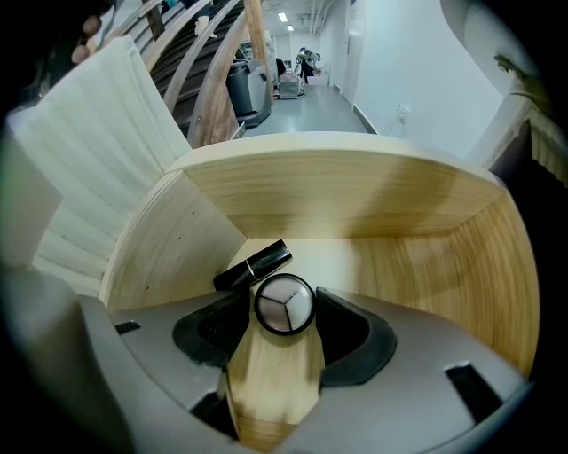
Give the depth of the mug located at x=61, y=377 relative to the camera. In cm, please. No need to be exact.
not in this picture
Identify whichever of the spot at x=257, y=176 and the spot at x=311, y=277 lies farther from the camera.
spot at x=311, y=277
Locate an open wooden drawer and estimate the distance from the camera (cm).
x=356, y=213, 9 cm
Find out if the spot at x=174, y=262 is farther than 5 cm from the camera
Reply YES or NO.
YES
